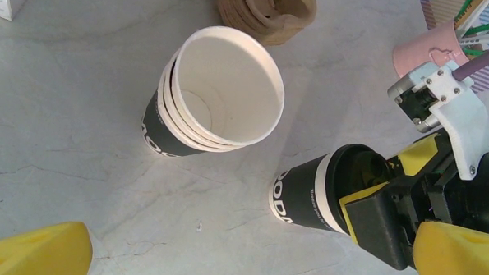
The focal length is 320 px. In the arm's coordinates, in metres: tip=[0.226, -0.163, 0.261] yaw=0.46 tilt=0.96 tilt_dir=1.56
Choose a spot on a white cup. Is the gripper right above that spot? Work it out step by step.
White cup: pixel (226, 84)
Spot straight below the gripper: (101, 242)
Offset right in the image ≈ 0.069 m
Offset up in the image ≈ 0.133 m
Image right, in the arm's axes = (cos(yaw), sin(yaw)) = (cos(0.46), sin(0.46)) = (0.896, 0.444)
Image up, in the arm's axes = (-sin(yaw), cos(yaw)) = (-0.444, 0.896)
Move = offset right × image right + offset up × image up = 0.069 × (0.896, 0.444) + 0.133 × (-0.444, 0.896) = (0.003, 0.150) m
Target = tip + move = (0.226, -0.163) + (0.003, 0.150) = (0.229, -0.013) m
Length of the move = √(0.003² + 0.150²) = 0.150 m
Lined up (within 0.02 m)? 0.150 ≥ 0.02, so no
